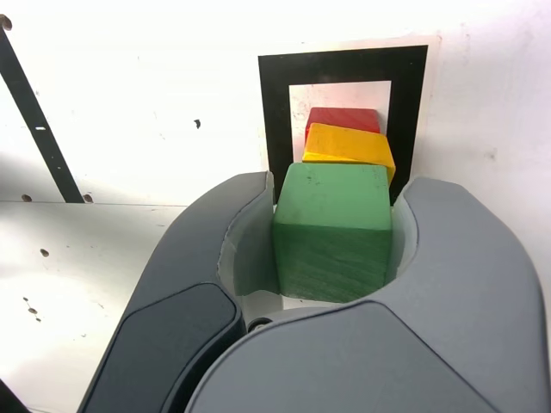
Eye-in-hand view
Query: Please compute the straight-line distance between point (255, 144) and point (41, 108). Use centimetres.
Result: 16.5 centimetres
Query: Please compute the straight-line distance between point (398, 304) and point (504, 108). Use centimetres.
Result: 19.1 centimetres
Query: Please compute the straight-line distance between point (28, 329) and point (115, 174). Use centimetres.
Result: 31.3 centimetres
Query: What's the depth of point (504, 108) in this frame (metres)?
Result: 0.196 metres
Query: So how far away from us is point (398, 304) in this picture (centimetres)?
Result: 6.2 centimetres
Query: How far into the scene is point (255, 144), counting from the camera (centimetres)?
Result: 23.6 centimetres
